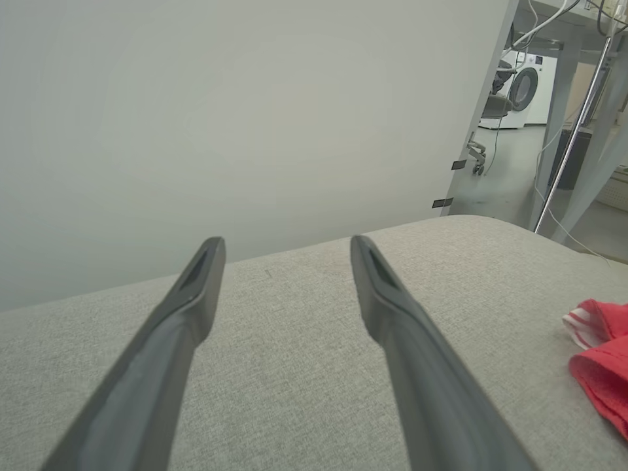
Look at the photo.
The plain pale wall at [151, 118] lies at roughly sixteen inches from the camera.
The spot at [82, 118] lies at roughly fifteen inches from the camera.
The depth of the spot at [265, 307] is eleven inches.
Measured from the camera, the spot at [42, 394] is seven inches away.
